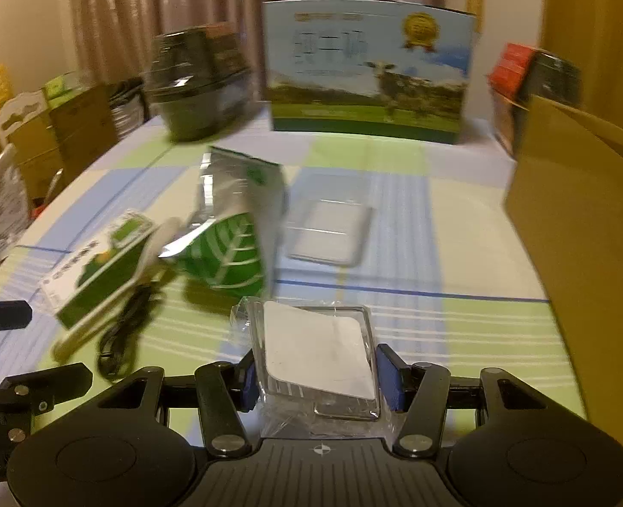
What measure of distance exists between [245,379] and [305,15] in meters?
0.414

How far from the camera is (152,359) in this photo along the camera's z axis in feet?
0.597

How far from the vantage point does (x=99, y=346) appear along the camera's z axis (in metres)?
0.172

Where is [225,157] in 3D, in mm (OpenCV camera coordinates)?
(-82, -92, 289)

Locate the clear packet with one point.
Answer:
[318,355]

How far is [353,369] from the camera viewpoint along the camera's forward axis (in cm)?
11.9

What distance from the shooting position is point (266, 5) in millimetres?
322

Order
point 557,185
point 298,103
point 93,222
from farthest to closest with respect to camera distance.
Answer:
1. point 298,103
2. point 93,222
3. point 557,185

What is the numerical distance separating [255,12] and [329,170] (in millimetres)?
1167

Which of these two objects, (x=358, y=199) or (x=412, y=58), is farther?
(x=412, y=58)

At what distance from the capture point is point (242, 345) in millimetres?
192

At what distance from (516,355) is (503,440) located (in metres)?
0.160

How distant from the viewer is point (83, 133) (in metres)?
0.891

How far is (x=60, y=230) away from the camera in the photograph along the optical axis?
0.976 ft

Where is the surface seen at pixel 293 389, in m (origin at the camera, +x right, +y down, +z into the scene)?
(-0.007, 0.049, 0.109)

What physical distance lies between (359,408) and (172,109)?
0.441m

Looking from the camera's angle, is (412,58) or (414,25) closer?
(414,25)

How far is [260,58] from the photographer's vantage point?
1.177m
